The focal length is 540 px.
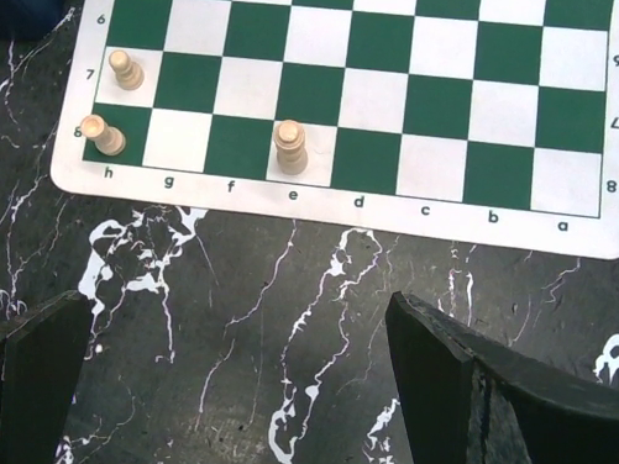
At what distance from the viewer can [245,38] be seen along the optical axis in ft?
1.060

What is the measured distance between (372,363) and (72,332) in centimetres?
19.2

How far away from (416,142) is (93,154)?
0.624 ft

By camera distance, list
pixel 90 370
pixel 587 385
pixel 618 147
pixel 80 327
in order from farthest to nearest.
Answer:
pixel 618 147 > pixel 90 370 > pixel 80 327 > pixel 587 385

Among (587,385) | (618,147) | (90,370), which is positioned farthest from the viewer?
(618,147)

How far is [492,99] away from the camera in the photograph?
317 mm

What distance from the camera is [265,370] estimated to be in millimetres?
293

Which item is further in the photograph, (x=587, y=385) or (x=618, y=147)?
(x=618, y=147)

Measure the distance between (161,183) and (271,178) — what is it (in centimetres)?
6.5

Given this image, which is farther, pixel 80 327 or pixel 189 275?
pixel 189 275

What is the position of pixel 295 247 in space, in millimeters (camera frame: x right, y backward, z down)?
(-8, -304, 9)

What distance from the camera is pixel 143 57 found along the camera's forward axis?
0.321 metres

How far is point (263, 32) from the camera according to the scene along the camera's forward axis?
1.062ft

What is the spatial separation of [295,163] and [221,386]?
0.426ft

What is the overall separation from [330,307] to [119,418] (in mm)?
133

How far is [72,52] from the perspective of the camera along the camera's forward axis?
1.061 ft

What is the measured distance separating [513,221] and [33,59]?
0.993ft

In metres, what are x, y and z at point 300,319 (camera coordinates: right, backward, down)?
(-0.005, -0.297, 0.048)

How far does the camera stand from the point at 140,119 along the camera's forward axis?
31.5 centimetres

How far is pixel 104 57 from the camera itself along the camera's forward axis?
0.321 m

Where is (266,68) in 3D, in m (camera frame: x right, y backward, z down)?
(-0.026, -0.320, -0.098)

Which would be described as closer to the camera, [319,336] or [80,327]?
[80,327]

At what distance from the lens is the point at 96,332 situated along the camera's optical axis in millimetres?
295
